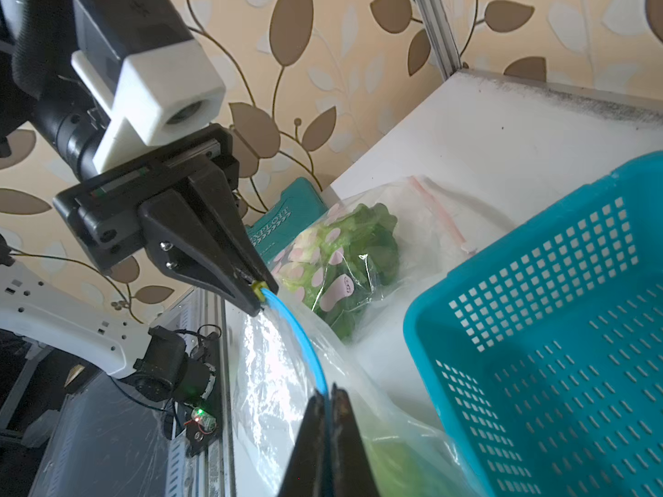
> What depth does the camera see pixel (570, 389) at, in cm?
The camera is 28.6 cm from pixel (570, 389).
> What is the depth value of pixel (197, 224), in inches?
Its depth is about 7.1 in.
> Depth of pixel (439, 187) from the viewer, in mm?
The camera is 510 mm from pixel (439, 187).
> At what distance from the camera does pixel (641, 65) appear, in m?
I'd estimate 0.391 m.
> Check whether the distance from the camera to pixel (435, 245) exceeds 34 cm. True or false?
True.
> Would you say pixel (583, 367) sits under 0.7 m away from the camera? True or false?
True.
